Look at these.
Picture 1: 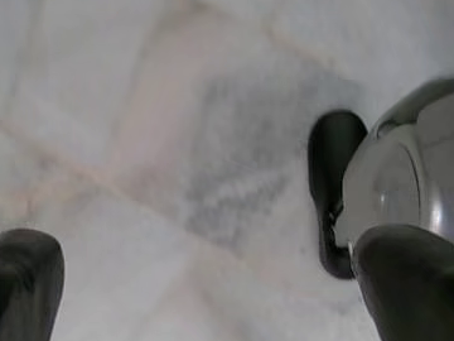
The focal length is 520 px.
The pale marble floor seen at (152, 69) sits 0.614 meters from the camera.
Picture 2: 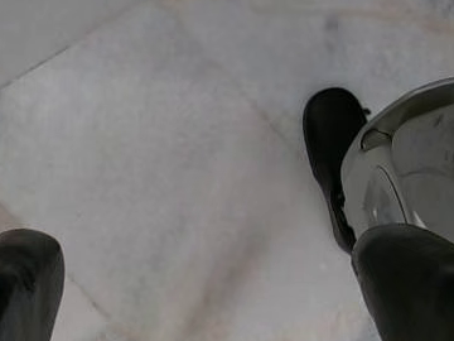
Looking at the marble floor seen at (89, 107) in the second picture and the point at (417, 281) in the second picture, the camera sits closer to the point at (417, 281) in the second picture.
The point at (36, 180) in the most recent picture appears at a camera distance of 0.615 meters.
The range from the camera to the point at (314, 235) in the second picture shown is 0.613 meters.
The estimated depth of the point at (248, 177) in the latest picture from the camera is 0.609 meters.
